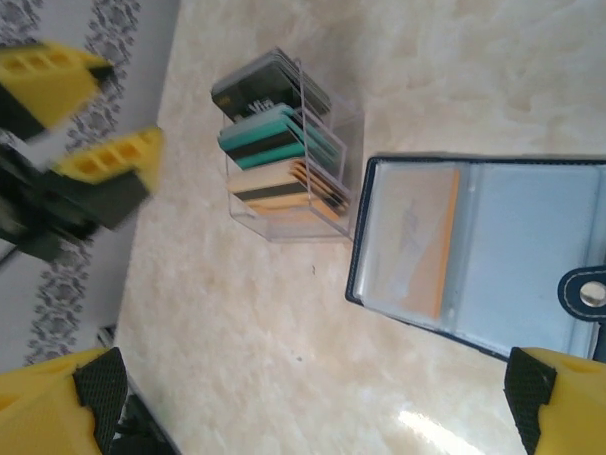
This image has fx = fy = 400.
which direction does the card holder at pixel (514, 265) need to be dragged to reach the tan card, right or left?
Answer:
left
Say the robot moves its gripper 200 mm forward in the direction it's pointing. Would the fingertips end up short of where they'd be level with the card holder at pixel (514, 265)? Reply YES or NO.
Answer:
NO
